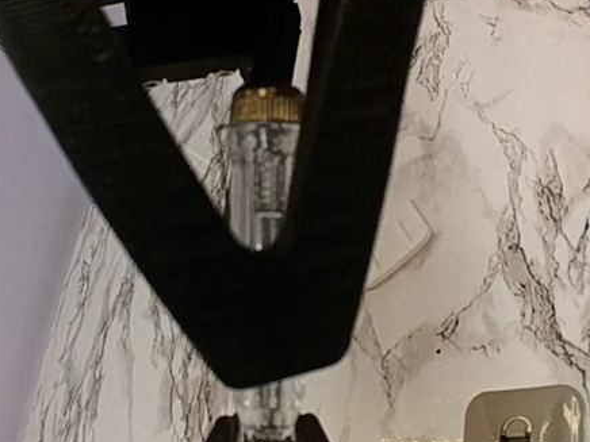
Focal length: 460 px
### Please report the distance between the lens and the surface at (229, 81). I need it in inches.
The depth is 20.0 inches.

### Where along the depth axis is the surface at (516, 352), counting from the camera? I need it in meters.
That's 0.179 meters.

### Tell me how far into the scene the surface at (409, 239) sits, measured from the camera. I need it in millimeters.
Somewhere near 244 millimeters.

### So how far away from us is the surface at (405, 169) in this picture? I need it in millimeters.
The camera is 270 millimeters from the surface at (405, 169).

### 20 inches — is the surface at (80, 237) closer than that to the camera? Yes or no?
No.

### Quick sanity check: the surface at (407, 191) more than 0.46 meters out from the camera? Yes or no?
No.

